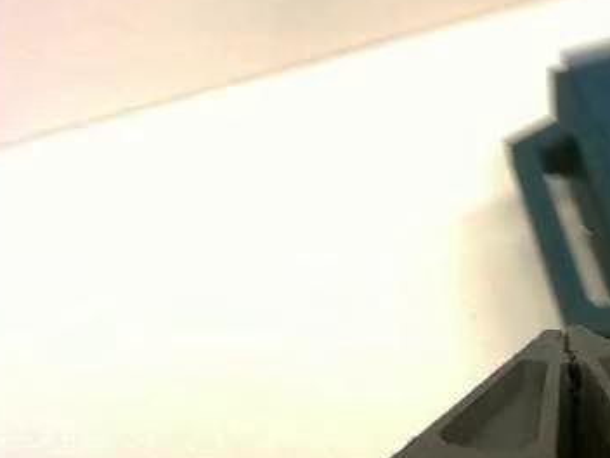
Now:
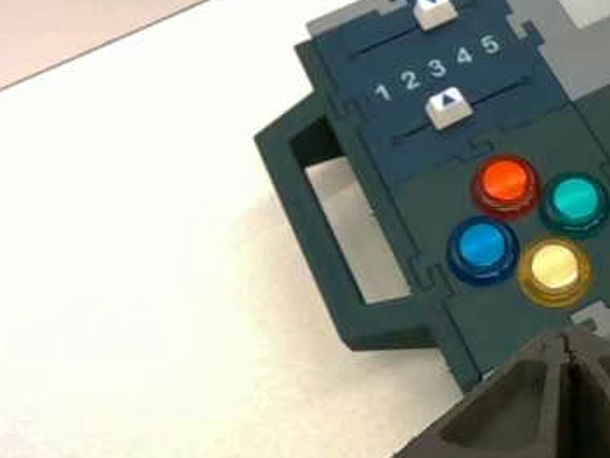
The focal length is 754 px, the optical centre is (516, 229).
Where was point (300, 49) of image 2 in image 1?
[554, 73]
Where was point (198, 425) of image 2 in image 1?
[404, 392]
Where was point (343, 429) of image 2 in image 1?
hidden
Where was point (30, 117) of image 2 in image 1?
[293, 101]
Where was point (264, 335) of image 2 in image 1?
[472, 323]
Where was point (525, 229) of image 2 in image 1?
out of view
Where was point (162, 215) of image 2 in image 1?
[395, 202]
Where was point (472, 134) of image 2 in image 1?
out of view
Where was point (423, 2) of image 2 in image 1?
out of view
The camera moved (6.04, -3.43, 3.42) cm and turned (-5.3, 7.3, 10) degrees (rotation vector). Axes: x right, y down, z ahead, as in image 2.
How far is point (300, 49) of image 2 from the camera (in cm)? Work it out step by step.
Same point in image 1: (554, 73)
Lens distortion: small
Corrected for the turn = (554, 73) rotated by (5.3, -7.3, -10) degrees = (423, 2)
Shift in x = 423 - 300 = 123 px
Pixels from centre = 423 - 516 = -93 px
Depth = (focal length * move right - pixels from centre * move ahead) / shift = (754 * 6.04 - (-93) * 3.42) / 123 = (4554.16 - (-318.06)) / 123 = 4872.22 / 123 = 39.6 cm
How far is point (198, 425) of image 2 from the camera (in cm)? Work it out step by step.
Same point in image 1: (404, 392)
Lens distortion: small
Corrected for the turn = (404, 392) rotated by (5.3, -7.3, -10) degrees = (331, 349)
Shift in x = 331 - 198 = 133 px
Pixels from centre = 331 - 516 = -185 px
Depth = (focal length * move right - pixels from centre * move ahead) / shift = (754 * 6.04 - (-185) * 3.42) / 133 = (4554.16 - (-632.7)) / 133 = 5186.86 / 133 = 39.0 cm
